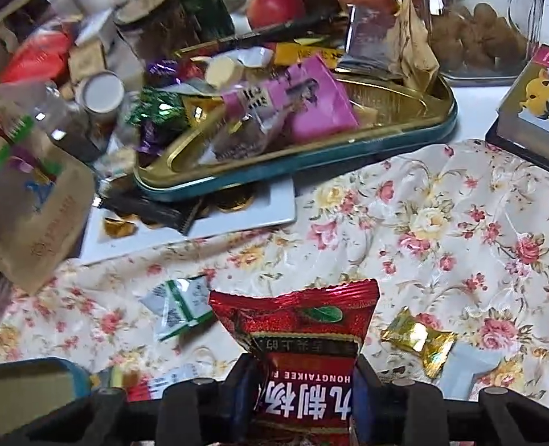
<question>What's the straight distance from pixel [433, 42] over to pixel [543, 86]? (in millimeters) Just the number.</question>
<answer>116</answer>
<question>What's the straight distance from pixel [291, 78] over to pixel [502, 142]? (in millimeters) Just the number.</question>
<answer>196</answer>
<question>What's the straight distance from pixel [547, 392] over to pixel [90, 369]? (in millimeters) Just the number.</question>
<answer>373</answer>
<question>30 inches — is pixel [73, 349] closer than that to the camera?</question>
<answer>yep</answer>
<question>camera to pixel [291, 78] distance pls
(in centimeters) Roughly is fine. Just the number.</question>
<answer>35</answer>
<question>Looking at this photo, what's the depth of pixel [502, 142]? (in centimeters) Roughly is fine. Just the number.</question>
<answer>34</answer>
